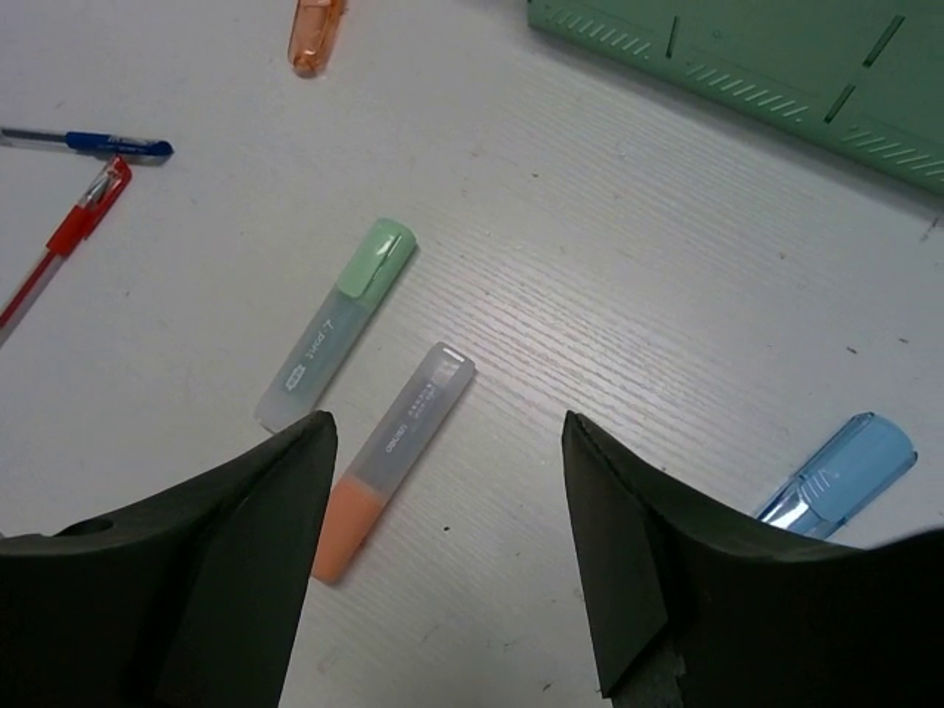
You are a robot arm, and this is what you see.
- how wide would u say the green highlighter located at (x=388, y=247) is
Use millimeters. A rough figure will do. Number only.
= 23
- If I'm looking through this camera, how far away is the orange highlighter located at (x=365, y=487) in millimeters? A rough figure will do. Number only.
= 255
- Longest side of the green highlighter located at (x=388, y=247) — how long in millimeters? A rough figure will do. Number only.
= 118
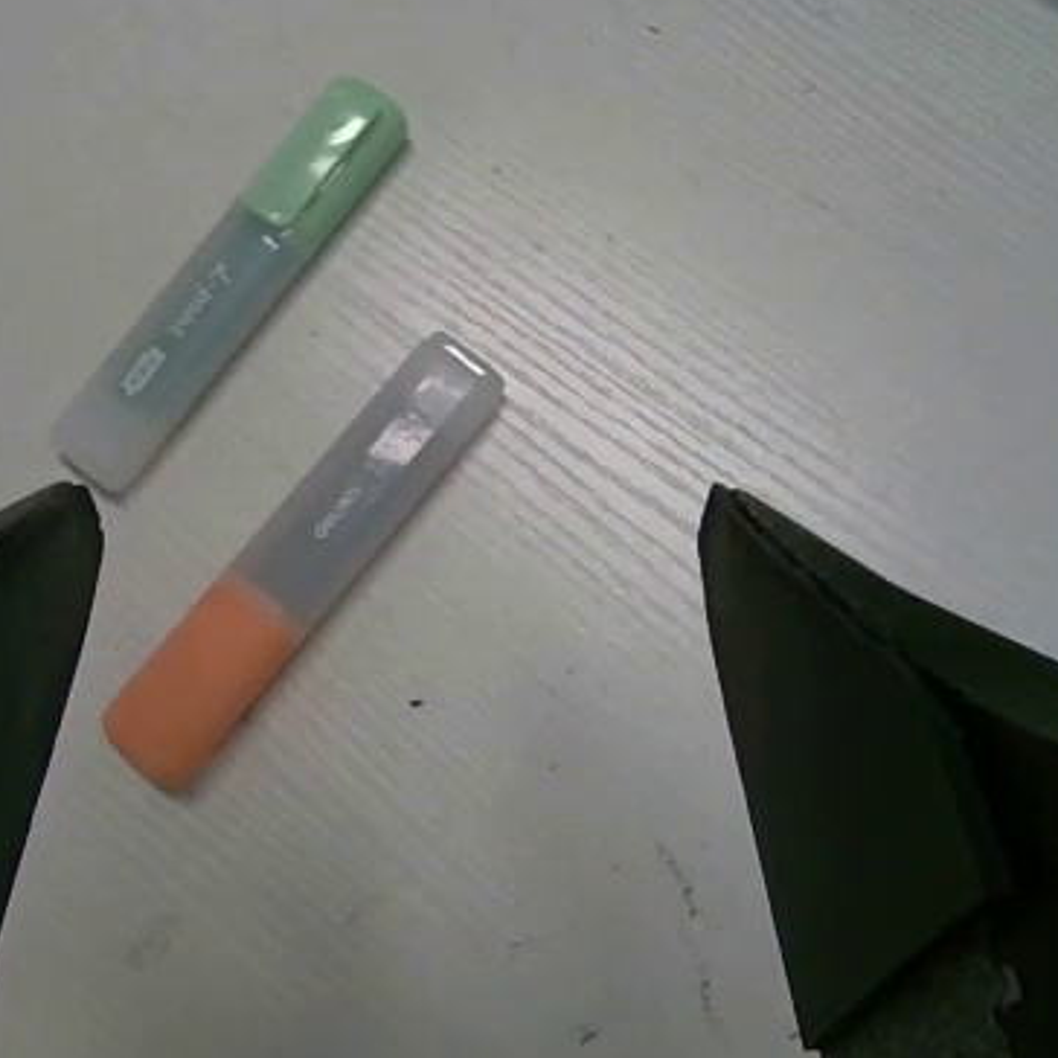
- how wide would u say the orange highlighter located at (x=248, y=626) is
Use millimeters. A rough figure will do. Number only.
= 23
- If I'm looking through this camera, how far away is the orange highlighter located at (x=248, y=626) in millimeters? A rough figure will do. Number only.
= 249
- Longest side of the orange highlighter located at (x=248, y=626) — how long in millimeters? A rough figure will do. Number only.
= 118
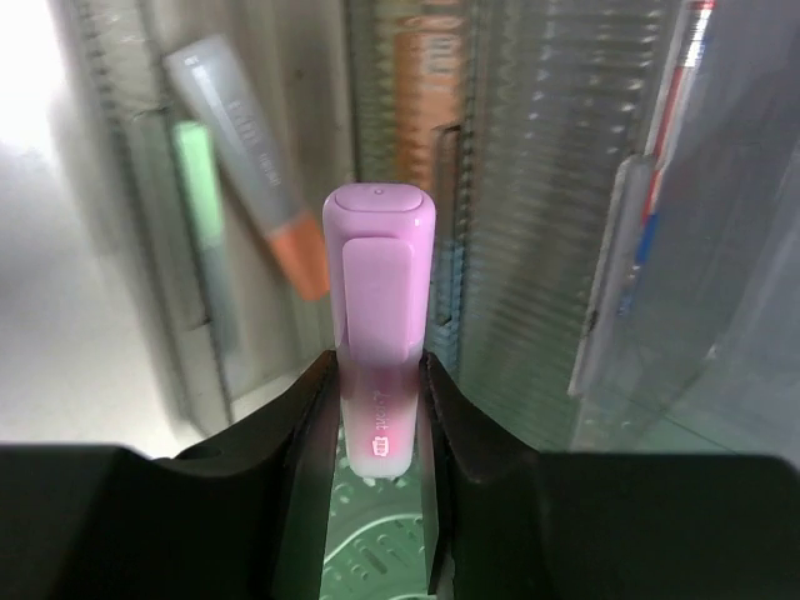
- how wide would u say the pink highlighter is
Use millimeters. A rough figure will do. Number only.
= 23
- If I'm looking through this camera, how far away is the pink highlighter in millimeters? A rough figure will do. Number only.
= 107
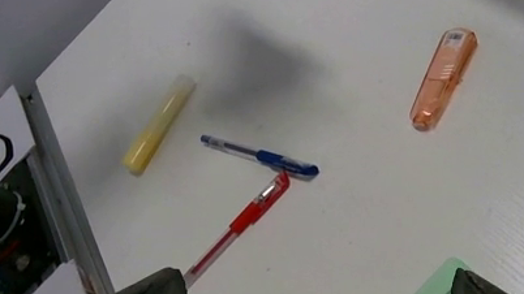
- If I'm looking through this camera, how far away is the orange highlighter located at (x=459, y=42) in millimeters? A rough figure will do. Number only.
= 386
